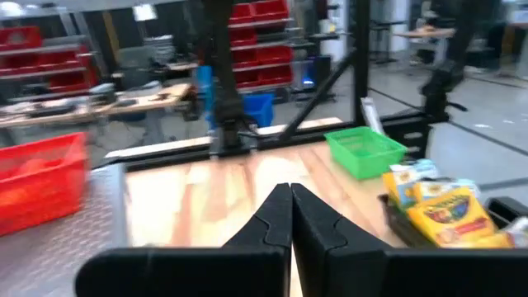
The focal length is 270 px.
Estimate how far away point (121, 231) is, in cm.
23.8
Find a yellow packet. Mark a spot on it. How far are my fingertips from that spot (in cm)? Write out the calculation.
Where the fingertips would meet: at (290, 197), depth ≈ 11.0 cm
Yellow packet: at (450, 217), depth ≈ 31.9 cm
Forward = object depth − fingertip depth = 31.9 − 11.0 = 20.9 cm
Right of the fingertips ≈ 21.2 cm
Down from the fingertips ≈ 6.1 cm
Total distance = √(forward² + right² + down²) = √(20.9² + 21.2² + 6.1²) = 30.4 cm
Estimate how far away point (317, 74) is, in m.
3.619
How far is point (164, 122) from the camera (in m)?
2.614
